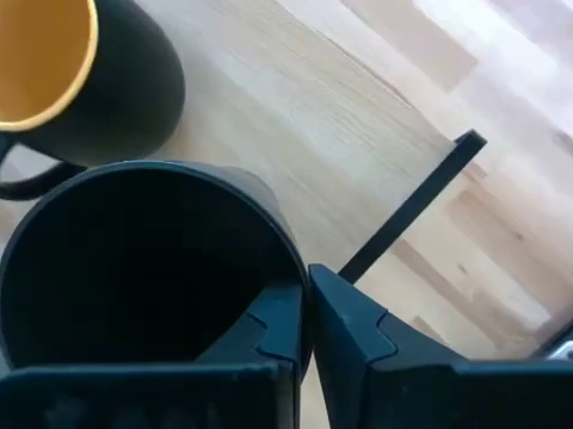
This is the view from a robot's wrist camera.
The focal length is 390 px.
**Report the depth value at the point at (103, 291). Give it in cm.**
Roughly 13 cm from the viewpoint.

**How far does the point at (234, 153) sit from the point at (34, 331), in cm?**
I'd say 19 cm.

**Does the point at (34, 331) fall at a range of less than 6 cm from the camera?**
No

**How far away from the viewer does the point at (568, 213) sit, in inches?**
15 in or so.

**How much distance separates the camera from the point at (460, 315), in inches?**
15 in, roughly.

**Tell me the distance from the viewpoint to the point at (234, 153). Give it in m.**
Around 0.27 m.

